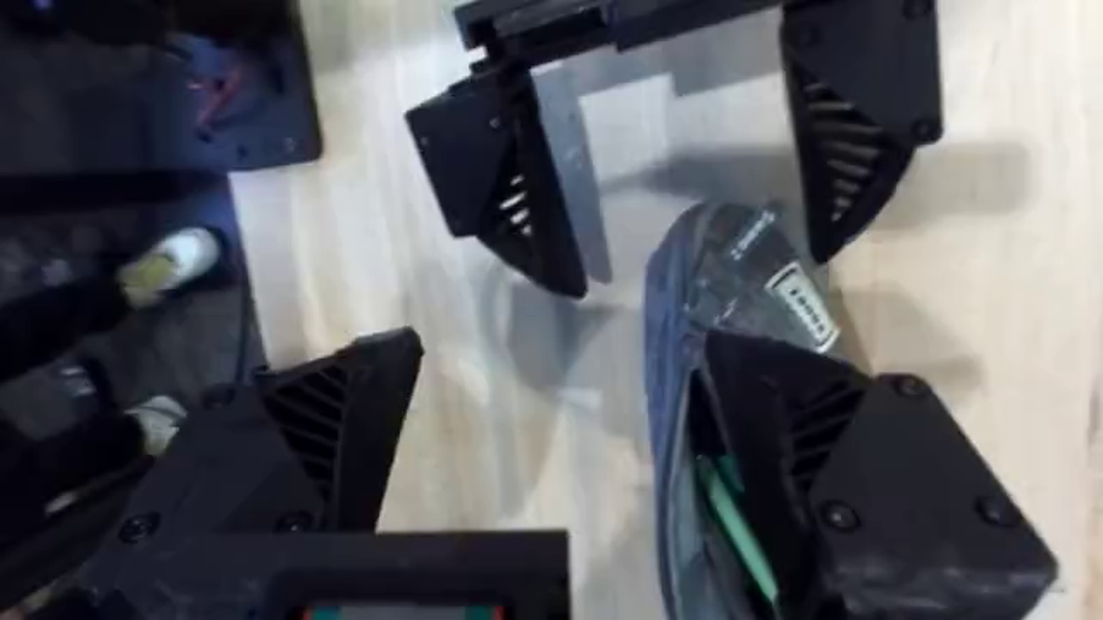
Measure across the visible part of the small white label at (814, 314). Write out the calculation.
Physical span ≈ 3.8 cm
Edge pixels: (779, 271), (834, 339)
Span in pixels = sqrt((834 - 779)^2 + (339 - 271)^2) = 87 px
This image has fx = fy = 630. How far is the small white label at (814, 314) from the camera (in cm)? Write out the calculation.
Depth = focal length * physical span / span in pixels = 630 * 3.8 / 87 = 27.5 cm
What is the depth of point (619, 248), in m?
0.33
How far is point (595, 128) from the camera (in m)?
0.32
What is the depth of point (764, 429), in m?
0.18
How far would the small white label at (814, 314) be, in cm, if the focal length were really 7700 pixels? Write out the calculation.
Depth = focal length * physical span / span in pixels = 7700 * 3.8 / 87 = 336.3 cm
